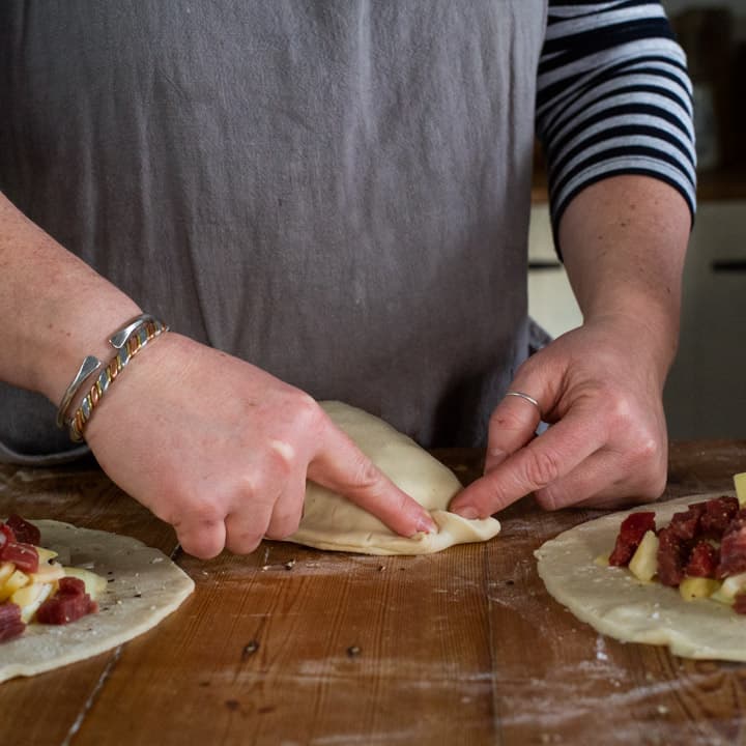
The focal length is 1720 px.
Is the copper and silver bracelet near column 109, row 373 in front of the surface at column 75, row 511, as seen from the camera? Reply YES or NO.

YES

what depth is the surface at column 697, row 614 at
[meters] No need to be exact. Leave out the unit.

0.76

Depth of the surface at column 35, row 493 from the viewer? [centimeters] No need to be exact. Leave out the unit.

94

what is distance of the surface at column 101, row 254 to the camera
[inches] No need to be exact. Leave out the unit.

37

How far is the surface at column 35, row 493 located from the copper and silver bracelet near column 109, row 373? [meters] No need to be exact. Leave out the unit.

0.22

